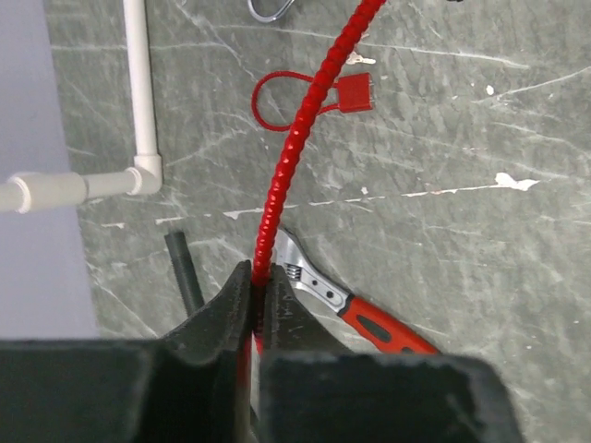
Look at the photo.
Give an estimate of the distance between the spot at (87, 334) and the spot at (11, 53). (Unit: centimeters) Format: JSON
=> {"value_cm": 42.1}
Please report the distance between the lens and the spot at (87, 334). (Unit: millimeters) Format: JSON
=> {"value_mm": 608}
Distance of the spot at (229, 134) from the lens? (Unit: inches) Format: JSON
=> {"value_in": 18.5}
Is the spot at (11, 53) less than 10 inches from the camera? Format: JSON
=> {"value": false}
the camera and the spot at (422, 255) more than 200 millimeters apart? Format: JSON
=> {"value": true}
